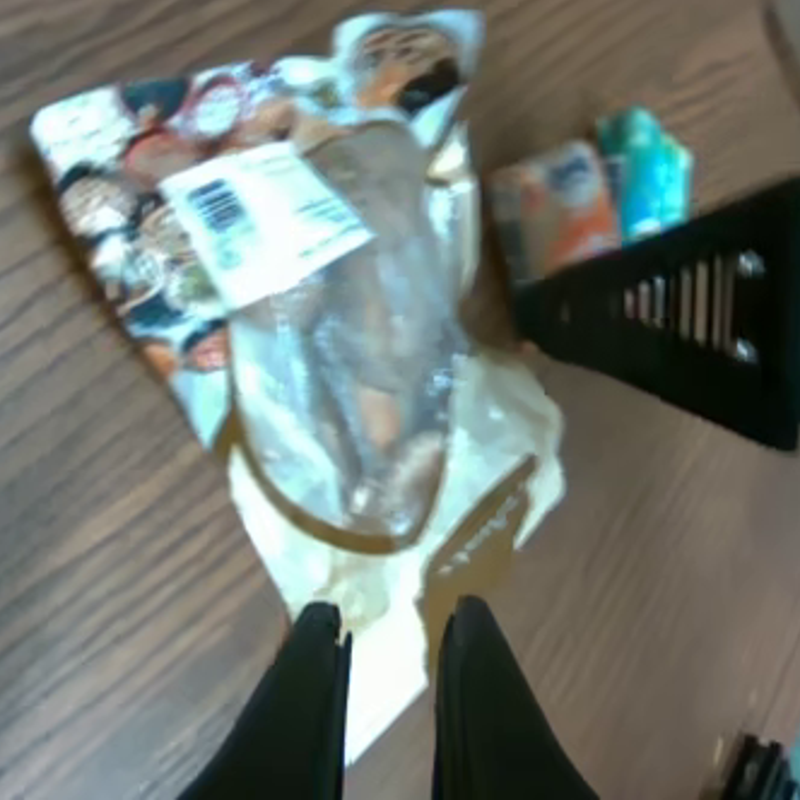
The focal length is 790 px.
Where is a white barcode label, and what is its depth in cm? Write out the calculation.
Location: (268, 208)
Endpoints: (231, 152), (303, 277)
Size in pixels = √((303 − 231)² + (277 − 152)²) = 144 px
Actual size ≈ 4.0 cm
Depth = focal length × actual size ÷ size in pixels = 790 × 4.0 ÷ 144 = 21.9 cm
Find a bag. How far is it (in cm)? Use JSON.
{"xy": [340, 345], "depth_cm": 23.3}
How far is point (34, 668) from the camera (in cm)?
19.7
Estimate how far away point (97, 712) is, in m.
0.207
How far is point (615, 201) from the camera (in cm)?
35.4
